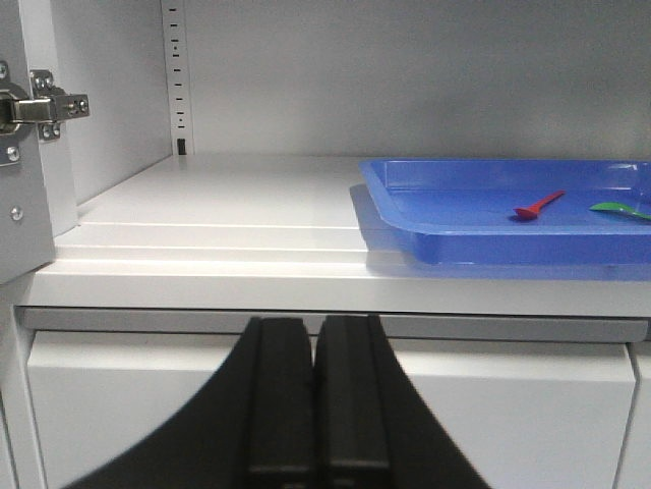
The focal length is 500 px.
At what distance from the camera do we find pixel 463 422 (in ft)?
1.160

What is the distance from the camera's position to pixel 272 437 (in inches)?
2.94

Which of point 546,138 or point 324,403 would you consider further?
point 546,138

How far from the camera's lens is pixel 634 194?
1.664 ft

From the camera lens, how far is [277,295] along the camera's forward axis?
33.7 centimetres

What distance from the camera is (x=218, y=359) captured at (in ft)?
1.140

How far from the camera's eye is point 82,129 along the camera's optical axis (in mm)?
463

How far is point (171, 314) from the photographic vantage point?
346 millimetres

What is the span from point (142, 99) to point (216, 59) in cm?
14.4

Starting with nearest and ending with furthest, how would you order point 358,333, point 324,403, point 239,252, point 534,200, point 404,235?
1. point 324,403
2. point 358,333
3. point 404,235
4. point 239,252
5. point 534,200

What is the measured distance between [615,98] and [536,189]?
0.311 metres

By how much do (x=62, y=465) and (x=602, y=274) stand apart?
1.312 ft

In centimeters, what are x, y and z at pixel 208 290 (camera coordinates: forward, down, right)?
(33.6, 4.6, -7.0)

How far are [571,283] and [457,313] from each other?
0.241 feet

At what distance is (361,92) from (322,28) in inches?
4.02

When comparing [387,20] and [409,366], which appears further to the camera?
[387,20]

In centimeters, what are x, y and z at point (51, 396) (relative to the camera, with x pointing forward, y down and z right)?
(36.1, 12.4, -18.6)

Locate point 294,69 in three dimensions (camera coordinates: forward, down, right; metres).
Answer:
(0.716, -0.216, -0.026)

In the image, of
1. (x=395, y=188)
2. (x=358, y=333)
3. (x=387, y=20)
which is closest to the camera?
(x=358, y=333)

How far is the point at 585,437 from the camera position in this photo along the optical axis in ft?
1.162

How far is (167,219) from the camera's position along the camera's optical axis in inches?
16.52

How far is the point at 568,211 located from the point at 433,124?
1.065 feet

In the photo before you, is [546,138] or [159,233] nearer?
[159,233]
